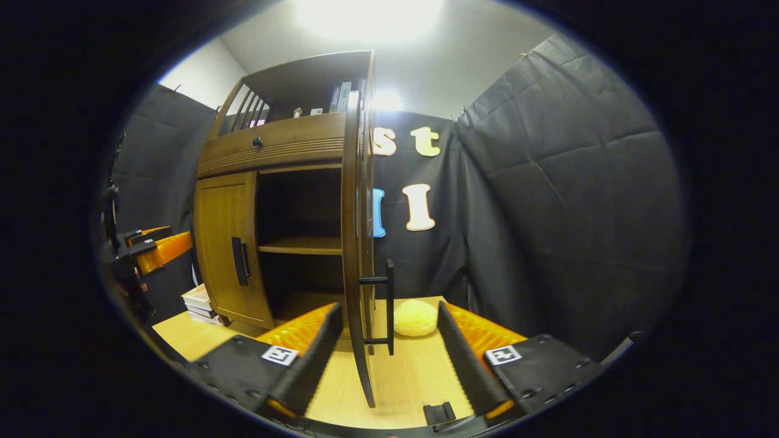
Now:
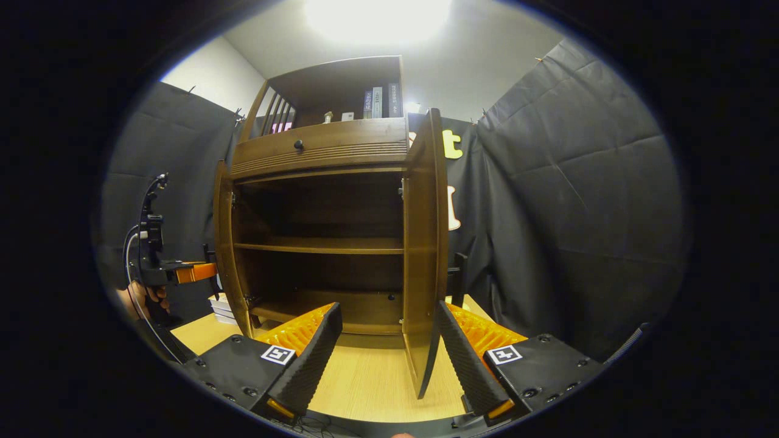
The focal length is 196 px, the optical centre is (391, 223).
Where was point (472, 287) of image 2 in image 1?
[448, 289]
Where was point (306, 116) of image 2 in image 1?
[280, 113]
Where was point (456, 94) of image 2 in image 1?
[437, 92]
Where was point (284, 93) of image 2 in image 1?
[258, 90]
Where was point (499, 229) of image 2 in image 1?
[475, 229]
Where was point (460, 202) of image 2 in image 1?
[435, 201]
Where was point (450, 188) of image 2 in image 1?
[424, 186]
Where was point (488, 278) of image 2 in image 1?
[464, 279]
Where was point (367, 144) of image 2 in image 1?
[324, 139]
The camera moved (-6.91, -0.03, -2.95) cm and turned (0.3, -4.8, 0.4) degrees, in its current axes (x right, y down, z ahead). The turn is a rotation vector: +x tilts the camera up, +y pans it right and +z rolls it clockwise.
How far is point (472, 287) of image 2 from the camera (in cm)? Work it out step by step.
Same point in image 1: (448, 289)
Lens distortion: too large to triangulate
Estimated depth ≈ 120.0 cm
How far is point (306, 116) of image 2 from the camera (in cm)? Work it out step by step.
Same point in image 1: (280, 113)
Lens distortion: too large to triangulate
Estimated depth ≈ 81.1 cm
